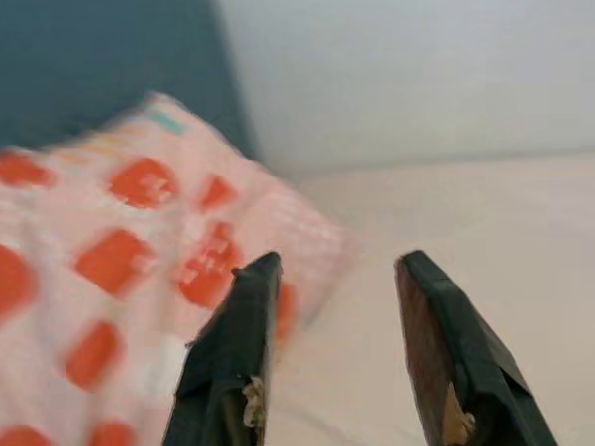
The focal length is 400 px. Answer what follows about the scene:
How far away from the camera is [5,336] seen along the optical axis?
25.7 cm

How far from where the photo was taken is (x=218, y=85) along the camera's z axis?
82.6 cm

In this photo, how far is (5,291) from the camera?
27.6 centimetres

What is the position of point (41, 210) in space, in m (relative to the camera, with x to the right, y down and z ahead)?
(-0.221, -0.011, 0.342)

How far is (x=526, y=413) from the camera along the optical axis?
6.3 cm

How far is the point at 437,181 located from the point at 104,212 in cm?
58.7

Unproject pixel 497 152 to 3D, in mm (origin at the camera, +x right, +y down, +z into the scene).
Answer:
(402, -143, 789)

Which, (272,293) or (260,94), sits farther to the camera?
(260,94)

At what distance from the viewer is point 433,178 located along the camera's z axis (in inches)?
29.94

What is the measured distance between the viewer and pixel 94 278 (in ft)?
1.026

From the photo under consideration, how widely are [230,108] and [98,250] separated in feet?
1.968

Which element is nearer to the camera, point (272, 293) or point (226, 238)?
point (272, 293)

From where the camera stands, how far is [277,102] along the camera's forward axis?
0.883 m

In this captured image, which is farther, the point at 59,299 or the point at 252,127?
the point at 252,127

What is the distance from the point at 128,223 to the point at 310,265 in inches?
8.80

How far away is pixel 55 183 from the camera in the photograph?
0.379m

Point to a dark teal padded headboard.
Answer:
(85, 58)

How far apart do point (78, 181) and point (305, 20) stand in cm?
59.7
